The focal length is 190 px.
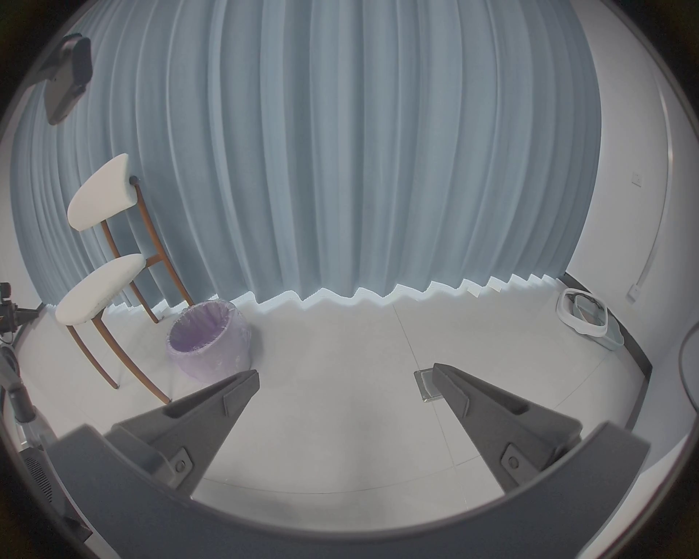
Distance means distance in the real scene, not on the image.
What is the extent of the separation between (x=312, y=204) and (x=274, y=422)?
0.756 m

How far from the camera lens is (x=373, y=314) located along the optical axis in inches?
33.47

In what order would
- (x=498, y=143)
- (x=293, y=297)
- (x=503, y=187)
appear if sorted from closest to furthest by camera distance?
1. (x=498, y=143)
2. (x=503, y=187)
3. (x=293, y=297)

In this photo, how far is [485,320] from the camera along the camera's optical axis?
0.740 meters

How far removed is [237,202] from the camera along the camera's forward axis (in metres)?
0.599

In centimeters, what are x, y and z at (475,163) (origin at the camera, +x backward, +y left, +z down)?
(-57.0, -49.1, -44.8)

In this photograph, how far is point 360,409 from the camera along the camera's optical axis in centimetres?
49.6

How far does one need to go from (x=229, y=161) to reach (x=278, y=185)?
0.628ft

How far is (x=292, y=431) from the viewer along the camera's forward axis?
43.7cm

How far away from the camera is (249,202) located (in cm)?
63.3

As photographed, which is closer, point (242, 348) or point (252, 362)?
point (242, 348)

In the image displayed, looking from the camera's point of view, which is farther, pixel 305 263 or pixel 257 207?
pixel 305 263

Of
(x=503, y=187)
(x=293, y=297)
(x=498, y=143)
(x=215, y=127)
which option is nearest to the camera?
(x=215, y=127)

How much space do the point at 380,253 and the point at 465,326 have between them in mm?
500

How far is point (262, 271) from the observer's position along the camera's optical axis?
2.630 feet

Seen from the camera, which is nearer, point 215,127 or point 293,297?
point 215,127

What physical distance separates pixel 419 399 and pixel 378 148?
82.8cm

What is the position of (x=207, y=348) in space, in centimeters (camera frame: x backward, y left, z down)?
(-40.3, 37.0, 17.9)

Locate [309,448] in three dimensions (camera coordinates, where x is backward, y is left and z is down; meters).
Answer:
(-0.398, 0.107, 0.460)

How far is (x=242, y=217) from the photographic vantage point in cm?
63.9

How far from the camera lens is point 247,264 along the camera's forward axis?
0.736 meters

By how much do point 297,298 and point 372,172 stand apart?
0.682 metres

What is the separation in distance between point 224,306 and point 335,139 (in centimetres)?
65.6
